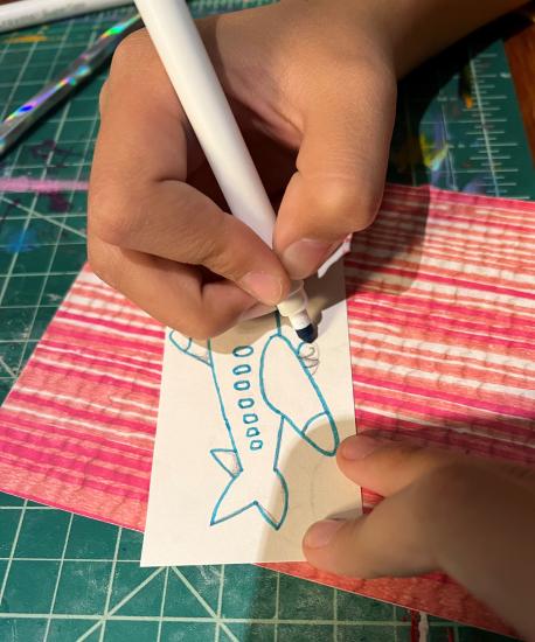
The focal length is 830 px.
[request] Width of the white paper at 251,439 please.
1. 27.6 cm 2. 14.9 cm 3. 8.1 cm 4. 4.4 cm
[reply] 3. 8.1 cm
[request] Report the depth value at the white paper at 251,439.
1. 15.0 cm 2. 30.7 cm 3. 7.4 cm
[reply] 2. 30.7 cm
